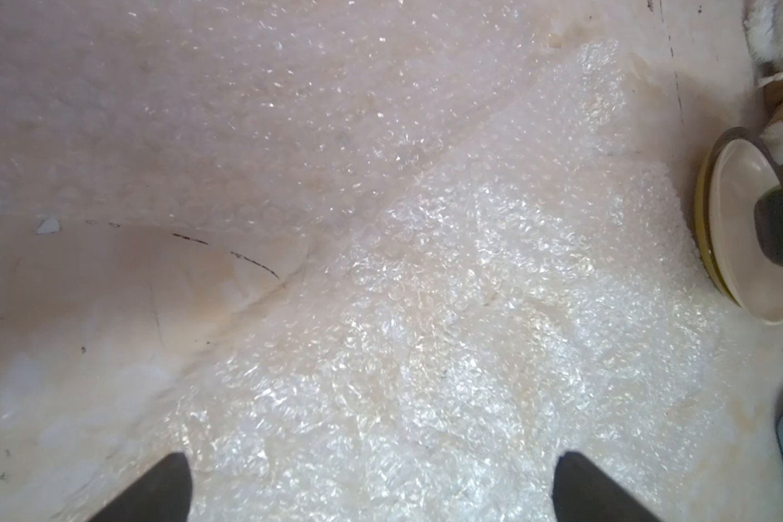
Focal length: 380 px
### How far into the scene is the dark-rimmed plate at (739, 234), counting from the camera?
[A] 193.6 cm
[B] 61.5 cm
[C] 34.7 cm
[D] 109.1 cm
C

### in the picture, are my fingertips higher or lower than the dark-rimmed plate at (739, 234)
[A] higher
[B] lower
B

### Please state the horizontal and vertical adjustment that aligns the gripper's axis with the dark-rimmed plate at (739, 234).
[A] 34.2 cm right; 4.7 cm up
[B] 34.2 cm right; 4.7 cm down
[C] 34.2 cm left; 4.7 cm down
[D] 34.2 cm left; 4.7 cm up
B

